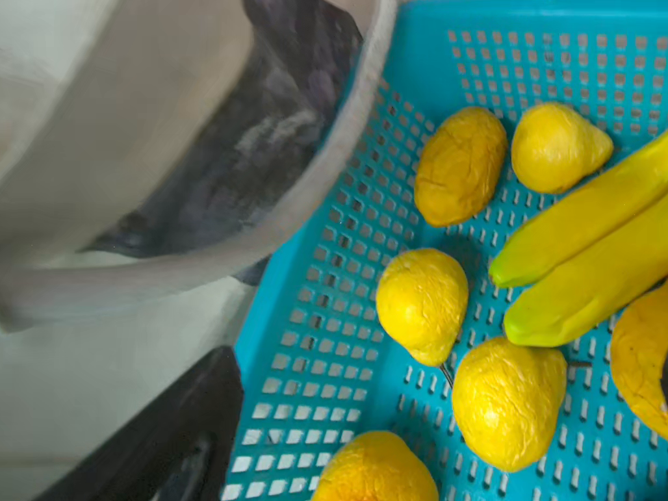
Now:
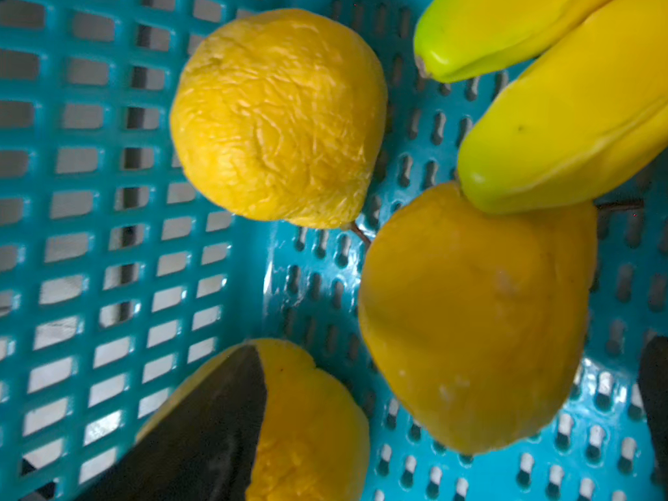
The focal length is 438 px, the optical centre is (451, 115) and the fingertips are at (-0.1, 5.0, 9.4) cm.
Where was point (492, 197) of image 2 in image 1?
[518, 336]
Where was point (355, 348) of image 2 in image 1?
[432, 450]
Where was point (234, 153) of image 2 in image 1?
[413, 307]
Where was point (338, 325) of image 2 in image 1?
[424, 435]
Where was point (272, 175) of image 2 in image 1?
[424, 320]
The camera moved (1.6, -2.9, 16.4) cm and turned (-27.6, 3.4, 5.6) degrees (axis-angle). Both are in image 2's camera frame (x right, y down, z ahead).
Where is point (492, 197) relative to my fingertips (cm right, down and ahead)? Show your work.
In image 1: (518, 336)
Lens distortion: small, but non-square pixels can throw off triangulation
Depth: about 9.1 cm
Right of the camera = (x - centre x) * depth / focal length = (492 - 451) * 9.1 / 438 = 0.9 cm
Down from the camera = (y - centre y) * depth / focal length = (197 - 115) * 9.1 / 438 = 1.7 cm
From the fingertips = (right, down, depth) - fingertips = (0.9, 1.7, 9.1) - (-0.1, 5.0, 9.4) = (1.0, -3.3, -0.3) cm
Between the fingers? no
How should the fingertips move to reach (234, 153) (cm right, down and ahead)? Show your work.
In image 1: (413, 307)
Lens distortion: small
Corrected for the turn = (413, 307) rotated by (27.6, -3.4, -5.6) degrees = (398, 89)
Shift in x = 398 - 234 = 164 px
Pixels from centre = 398 - 451 = -53 px
Depth = (focal length * move right - pixels from centre * move ahead) / shift = (438 * 1.6 - (-53) * 16.4) / 164 = (700.8 - (-869.2)) / 164 = 1570 / 164 = 9.6 cm
Right of the camera = (x - centre x) * depth / focal length = (234 - 451) * 9.6 / 438 = -4.8 cm
Down from the camera = (y - centre y) * depth / focal length = (153 - 115) * 9.6 / 438 = 0.8 cm
From the fingertips = (right, down, depth) - fingertips = (-4.8, 0.8, 9.6) - (-0.1, 5.0, 9.4) = (-4.7, -4.2, 0.2) cm
Between the fingers? no
